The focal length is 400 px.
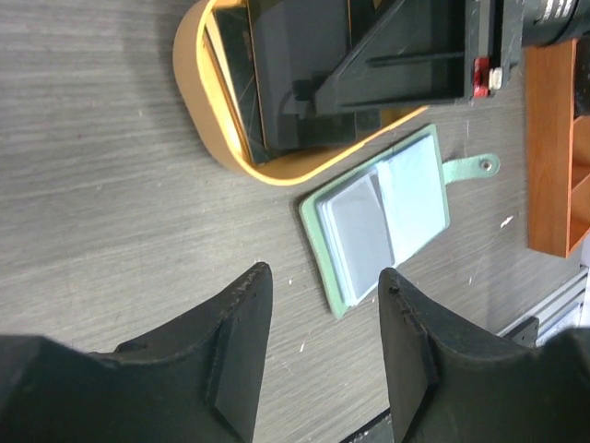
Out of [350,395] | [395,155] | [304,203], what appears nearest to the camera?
[304,203]

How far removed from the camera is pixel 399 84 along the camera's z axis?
20.9cm

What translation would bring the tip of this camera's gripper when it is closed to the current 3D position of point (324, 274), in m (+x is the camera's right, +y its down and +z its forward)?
(0.012, 0.020, 0.143)

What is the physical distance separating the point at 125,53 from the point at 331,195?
148 mm

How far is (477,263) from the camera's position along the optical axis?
43.8cm

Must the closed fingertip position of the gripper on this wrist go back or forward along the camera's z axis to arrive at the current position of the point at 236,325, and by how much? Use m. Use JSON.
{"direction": "back", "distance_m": 0.057}

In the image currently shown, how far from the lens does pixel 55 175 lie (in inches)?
7.69

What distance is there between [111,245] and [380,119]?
0.164 meters

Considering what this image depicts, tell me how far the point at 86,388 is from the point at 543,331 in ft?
2.352

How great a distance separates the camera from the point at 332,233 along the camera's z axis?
282 mm

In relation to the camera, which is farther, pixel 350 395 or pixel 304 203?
pixel 350 395

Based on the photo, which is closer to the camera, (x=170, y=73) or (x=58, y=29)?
(x=58, y=29)

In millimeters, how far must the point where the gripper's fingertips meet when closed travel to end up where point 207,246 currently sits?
116

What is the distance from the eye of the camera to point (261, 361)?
12.6cm

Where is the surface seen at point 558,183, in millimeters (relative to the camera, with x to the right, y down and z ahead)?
(306, -45, 435)

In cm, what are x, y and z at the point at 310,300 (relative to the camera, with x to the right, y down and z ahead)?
(1.2, 6.0, 30.2)

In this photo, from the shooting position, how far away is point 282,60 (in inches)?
8.64

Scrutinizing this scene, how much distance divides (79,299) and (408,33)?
21.6 centimetres

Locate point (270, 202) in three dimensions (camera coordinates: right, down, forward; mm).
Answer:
(-15, -12, 265)

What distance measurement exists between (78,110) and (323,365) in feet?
0.813

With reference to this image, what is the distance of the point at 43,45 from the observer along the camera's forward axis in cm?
18.3

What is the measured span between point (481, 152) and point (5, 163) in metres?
0.386

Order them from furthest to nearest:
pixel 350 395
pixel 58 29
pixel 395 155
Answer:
pixel 350 395 > pixel 395 155 > pixel 58 29

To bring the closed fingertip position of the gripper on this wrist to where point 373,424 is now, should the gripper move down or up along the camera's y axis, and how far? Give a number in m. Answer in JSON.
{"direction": "down", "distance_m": 0.181}

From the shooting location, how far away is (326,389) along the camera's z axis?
1.093 ft

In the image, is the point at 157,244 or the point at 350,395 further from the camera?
the point at 350,395

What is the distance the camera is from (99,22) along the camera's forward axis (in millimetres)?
192
